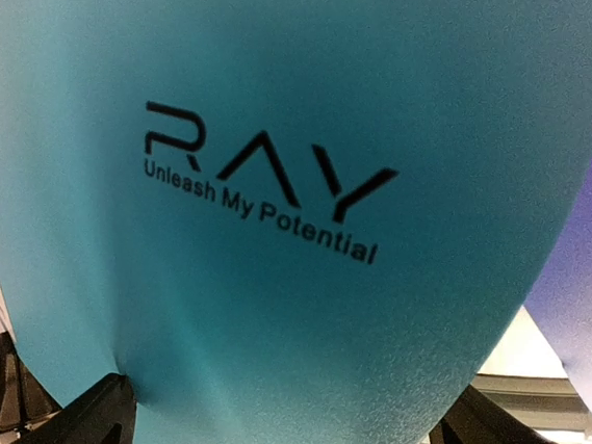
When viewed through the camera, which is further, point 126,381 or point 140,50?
point 126,381

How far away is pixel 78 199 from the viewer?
3.07 inches

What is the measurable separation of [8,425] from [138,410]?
17.6 cm

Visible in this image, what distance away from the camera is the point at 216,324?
70 mm

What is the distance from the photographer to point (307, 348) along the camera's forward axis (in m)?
0.063

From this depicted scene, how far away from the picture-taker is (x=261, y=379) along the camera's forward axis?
0.230 ft

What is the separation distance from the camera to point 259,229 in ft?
0.196

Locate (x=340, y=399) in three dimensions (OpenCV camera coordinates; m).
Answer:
(0.009, 0.035, 0.064)

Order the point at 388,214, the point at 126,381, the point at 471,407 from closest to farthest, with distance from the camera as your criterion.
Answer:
the point at 388,214
the point at 471,407
the point at 126,381

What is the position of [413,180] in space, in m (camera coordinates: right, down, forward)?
(0.017, -0.006, 0.049)

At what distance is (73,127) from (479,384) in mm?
179

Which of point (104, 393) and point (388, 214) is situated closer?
point (388, 214)

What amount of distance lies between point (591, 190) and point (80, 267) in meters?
0.132

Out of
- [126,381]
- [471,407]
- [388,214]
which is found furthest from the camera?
[126,381]

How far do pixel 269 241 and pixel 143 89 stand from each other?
1.48 inches

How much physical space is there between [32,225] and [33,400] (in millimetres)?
173

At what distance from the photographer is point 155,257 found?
0.072 m

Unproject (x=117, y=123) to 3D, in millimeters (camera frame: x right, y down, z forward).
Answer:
(-37, -20, 65)

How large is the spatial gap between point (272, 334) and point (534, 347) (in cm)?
10.6

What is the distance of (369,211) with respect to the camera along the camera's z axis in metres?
0.053

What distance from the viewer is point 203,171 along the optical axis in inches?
2.38

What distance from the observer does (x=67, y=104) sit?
7.1 centimetres

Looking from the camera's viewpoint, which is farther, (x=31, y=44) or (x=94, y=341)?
(x=94, y=341)
